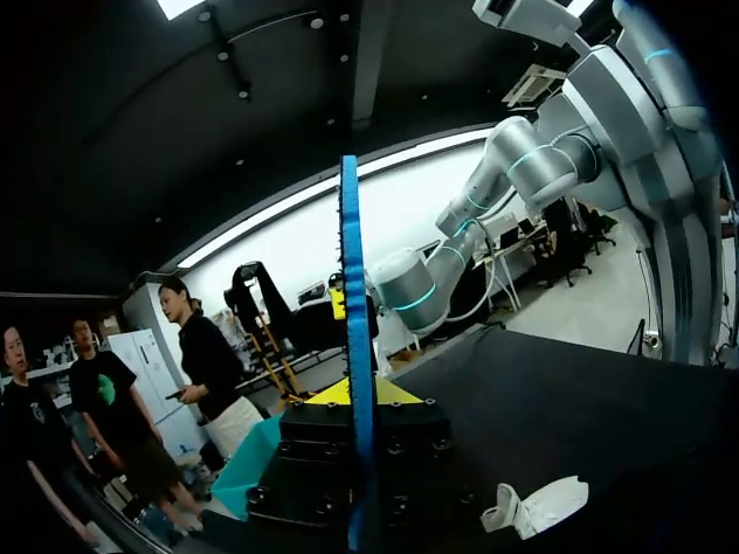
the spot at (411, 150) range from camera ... 3.06m.
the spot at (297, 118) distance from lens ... 2.51m.
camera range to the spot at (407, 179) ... 3.38m.
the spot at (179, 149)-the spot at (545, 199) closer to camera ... The spot at (545, 199).
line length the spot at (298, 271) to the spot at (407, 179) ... 2.02m.
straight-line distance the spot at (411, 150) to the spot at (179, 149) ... 2.93m.
